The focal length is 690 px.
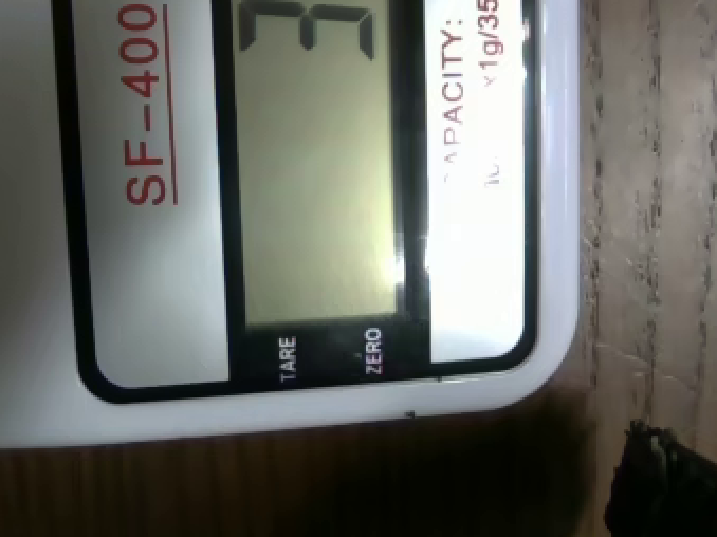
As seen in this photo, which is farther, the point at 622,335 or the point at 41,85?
the point at 622,335

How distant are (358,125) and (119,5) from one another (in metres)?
0.032

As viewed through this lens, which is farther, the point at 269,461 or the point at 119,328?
the point at 269,461

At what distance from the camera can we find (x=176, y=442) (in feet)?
0.344

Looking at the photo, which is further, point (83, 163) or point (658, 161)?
point (658, 161)

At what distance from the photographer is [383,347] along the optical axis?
0.090 metres

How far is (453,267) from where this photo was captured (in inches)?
3.59

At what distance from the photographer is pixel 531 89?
0.090 m

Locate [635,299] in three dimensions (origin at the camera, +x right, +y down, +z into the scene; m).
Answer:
(0.042, 0.005, 0.110)

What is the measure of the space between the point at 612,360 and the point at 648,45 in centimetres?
4.8

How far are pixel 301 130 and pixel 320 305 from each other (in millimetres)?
22

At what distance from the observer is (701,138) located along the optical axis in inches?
4.25

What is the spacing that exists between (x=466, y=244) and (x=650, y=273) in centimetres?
3.6

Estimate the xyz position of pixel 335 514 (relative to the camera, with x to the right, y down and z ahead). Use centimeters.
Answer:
(-0.4, 3.8, 10.9)

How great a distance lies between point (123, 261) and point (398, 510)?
0.059 meters

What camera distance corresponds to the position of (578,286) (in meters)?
0.098

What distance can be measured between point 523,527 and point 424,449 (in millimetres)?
21

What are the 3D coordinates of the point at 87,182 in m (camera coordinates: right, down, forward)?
(-0.032, -0.010, 0.079)

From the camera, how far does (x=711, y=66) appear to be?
107 mm

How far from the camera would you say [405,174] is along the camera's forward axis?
88 millimetres

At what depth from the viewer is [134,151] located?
8.0 centimetres
